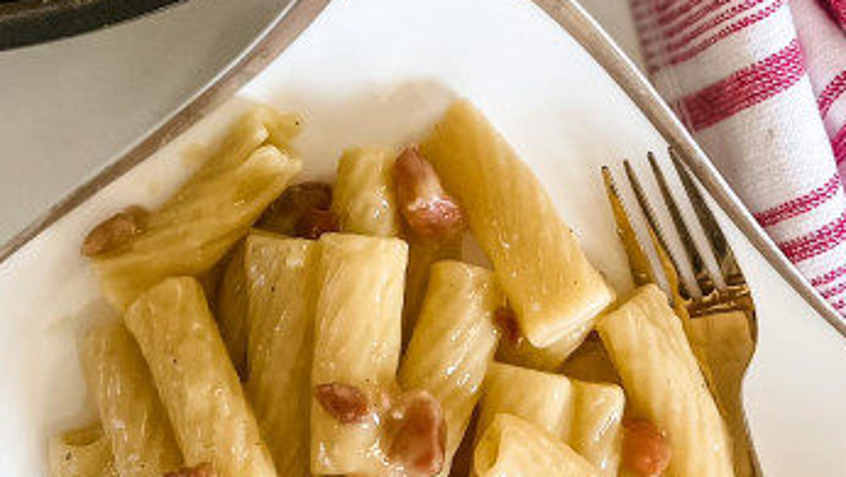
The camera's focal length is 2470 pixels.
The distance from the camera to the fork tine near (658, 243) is 0.433m.
